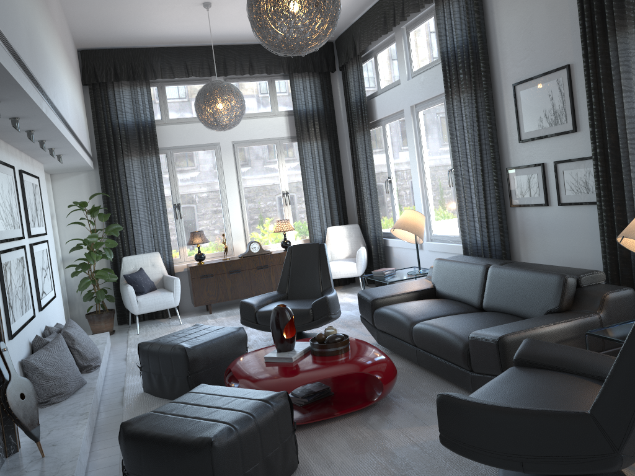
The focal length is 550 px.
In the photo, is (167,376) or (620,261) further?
(167,376)

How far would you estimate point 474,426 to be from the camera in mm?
1965

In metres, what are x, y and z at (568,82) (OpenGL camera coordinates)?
(1.72, 0.92, -3.77)

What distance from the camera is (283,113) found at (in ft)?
24.0

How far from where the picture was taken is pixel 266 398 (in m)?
2.46

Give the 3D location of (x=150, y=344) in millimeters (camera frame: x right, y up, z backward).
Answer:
(-1165, -899, -3829)

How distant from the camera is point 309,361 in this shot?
3.17 m

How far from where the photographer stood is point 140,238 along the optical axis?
6.67 metres

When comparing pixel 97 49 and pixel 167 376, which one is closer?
pixel 167 376

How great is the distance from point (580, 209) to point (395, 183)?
9.62 feet

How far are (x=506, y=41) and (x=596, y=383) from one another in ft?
9.75

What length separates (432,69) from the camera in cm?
541

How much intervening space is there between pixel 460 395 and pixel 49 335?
3351mm

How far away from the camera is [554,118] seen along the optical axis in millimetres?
3947

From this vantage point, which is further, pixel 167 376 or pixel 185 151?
pixel 185 151

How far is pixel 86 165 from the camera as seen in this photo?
234 inches

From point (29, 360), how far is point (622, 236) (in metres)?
3.43

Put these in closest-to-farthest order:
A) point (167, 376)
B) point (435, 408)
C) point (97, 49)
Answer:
point (435, 408), point (167, 376), point (97, 49)

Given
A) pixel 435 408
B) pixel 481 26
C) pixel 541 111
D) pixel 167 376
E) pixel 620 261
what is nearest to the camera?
pixel 435 408

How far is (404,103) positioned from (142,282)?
3.53 meters

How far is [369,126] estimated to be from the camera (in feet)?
22.2

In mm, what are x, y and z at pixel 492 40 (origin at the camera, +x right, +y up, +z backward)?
(1434, 1436, -4497)

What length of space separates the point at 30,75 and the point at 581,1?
10.7ft
